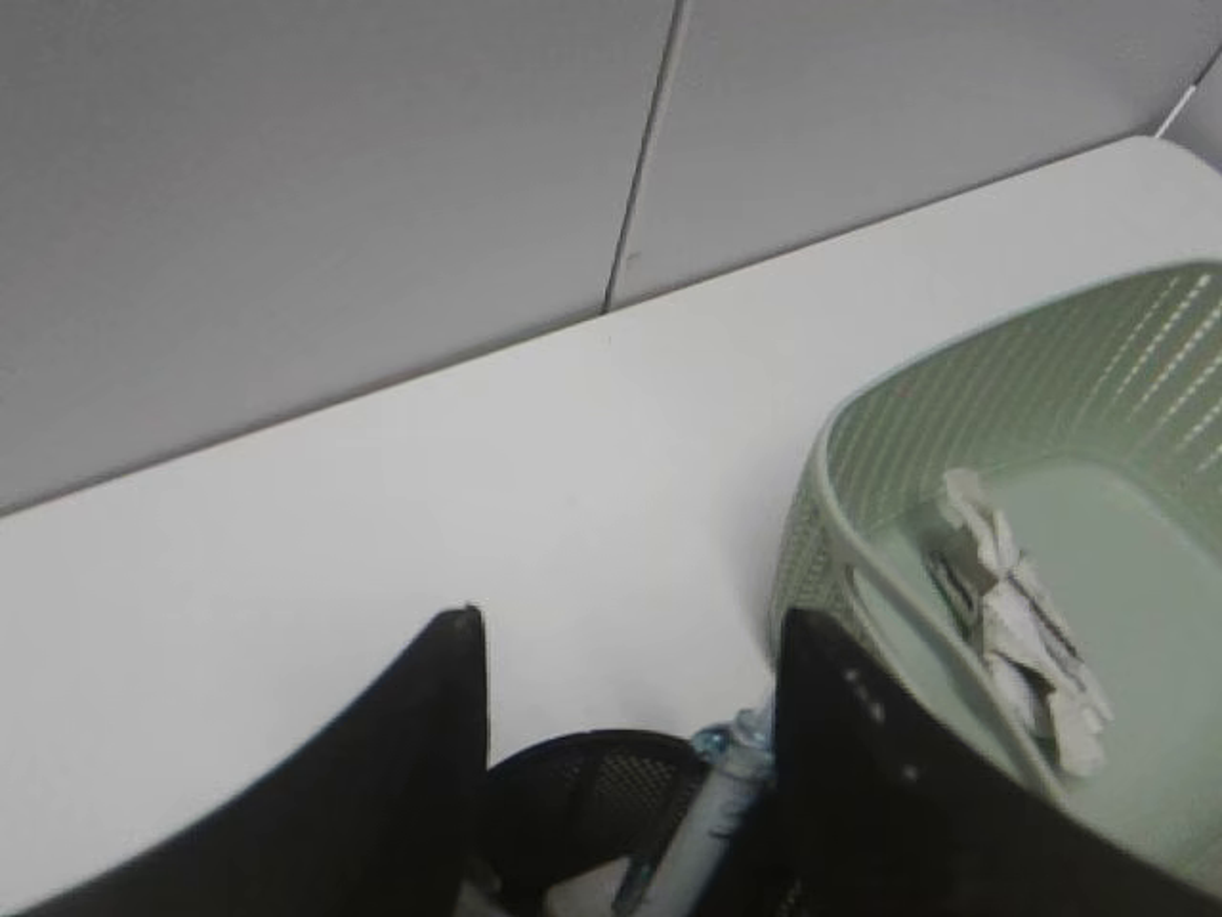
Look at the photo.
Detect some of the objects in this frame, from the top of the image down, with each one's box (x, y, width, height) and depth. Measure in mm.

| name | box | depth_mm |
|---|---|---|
| green basket | [771, 264, 451, 626] | 350 |
| crumpled paper | [926, 468, 187, 310] | 282 |
| black mesh cup | [479, 730, 227, 187] | 168 |

